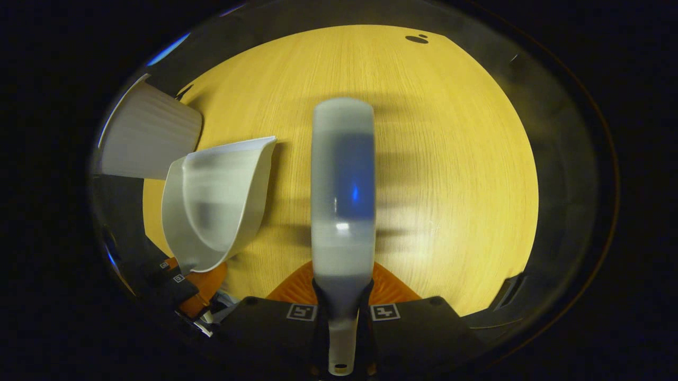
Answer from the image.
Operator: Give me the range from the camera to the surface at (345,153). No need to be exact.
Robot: 3 inches
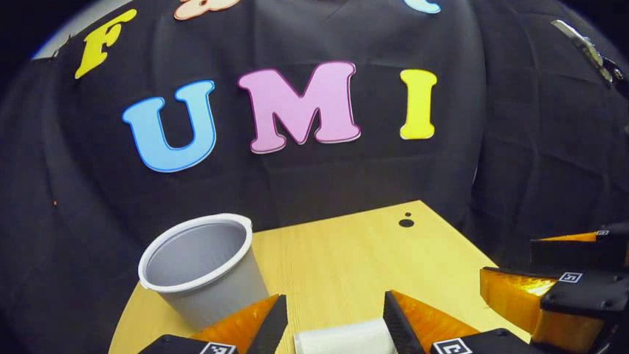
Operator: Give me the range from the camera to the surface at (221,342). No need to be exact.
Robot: 3 inches
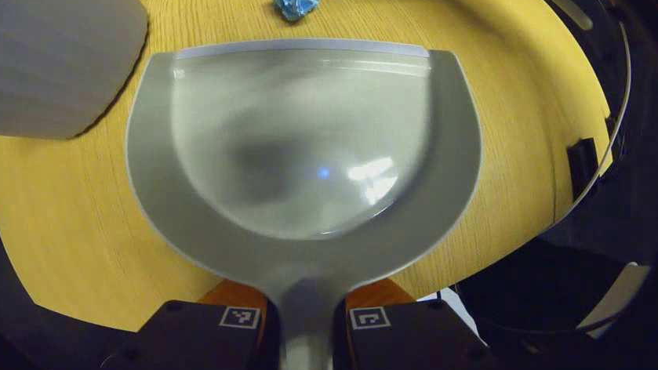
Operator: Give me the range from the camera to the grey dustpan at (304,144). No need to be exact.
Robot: 6 inches
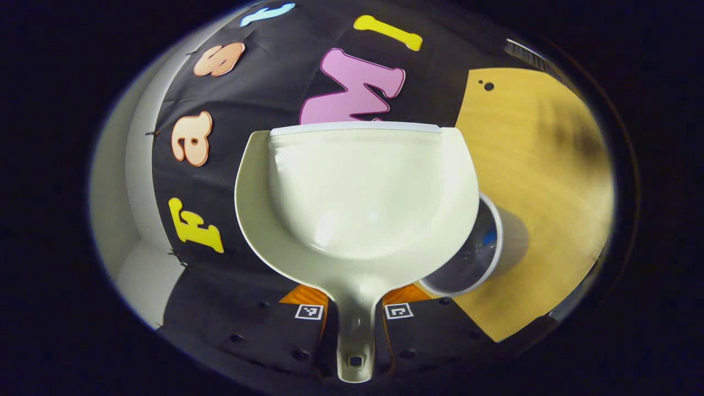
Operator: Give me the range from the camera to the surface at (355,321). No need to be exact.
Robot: 4 inches
